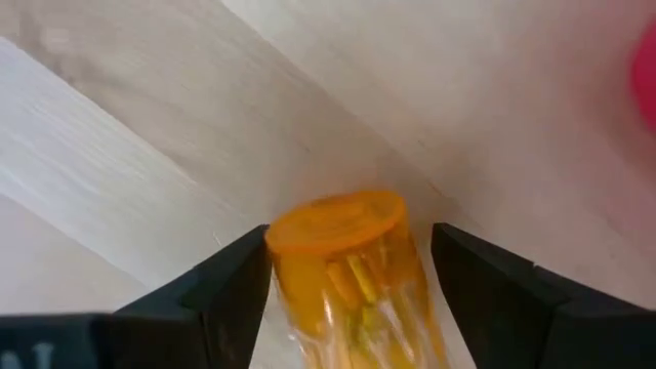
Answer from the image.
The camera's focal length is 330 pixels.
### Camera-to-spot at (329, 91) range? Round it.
It's 10cm away.

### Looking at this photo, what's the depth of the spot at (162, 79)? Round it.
Depth: 10cm.

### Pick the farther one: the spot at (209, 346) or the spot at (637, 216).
The spot at (637, 216) sits farther back.

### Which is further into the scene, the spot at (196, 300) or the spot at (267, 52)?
The more distant is the spot at (267, 52).

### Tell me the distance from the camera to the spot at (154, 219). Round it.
It's about 12cm away.

